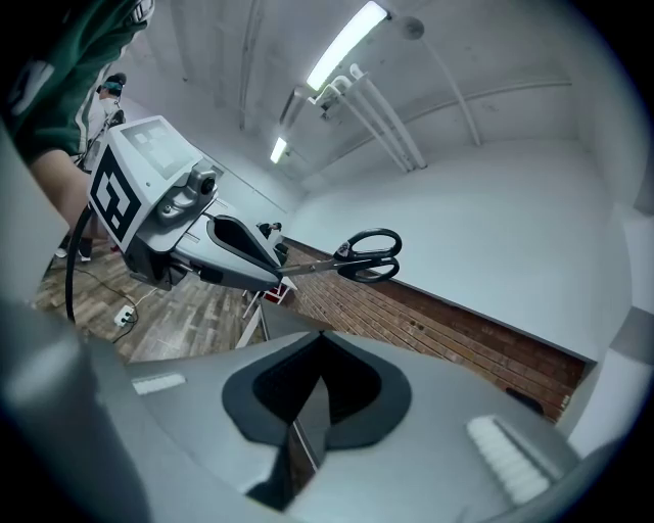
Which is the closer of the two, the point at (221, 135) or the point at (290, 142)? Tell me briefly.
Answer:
The point at (290, 142) is the nearer one.
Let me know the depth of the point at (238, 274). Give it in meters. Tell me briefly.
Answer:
Estimated at 0.13 metres.
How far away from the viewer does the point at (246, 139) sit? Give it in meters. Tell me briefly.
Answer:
Somewhere near 3.78 metres.
